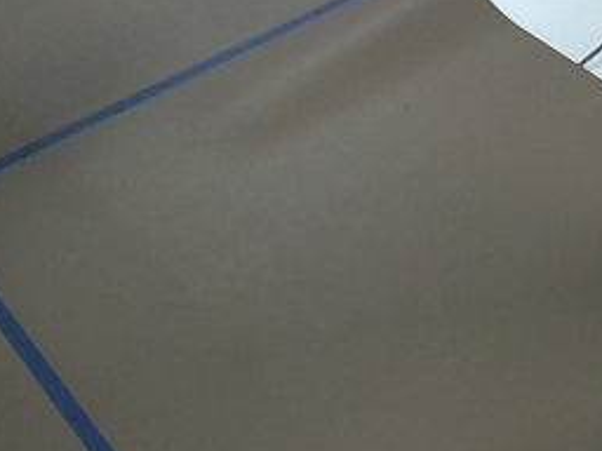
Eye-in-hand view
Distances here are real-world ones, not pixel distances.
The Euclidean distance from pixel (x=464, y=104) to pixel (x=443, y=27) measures 82 mm.
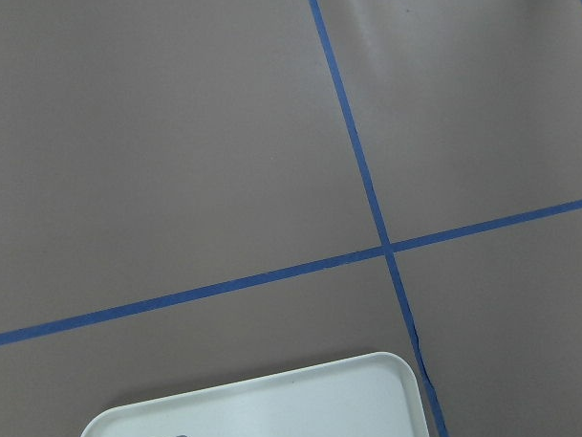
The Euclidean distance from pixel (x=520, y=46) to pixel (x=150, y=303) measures 549 mm.
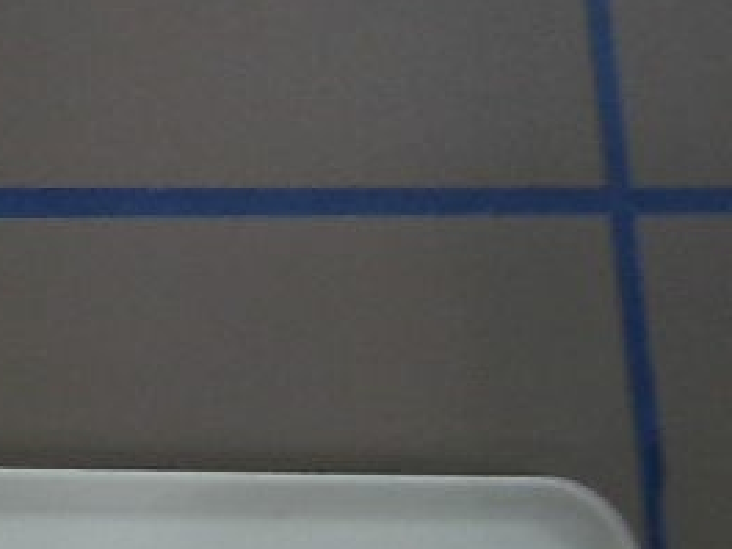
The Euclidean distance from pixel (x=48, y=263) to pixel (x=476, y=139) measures 157 mm.
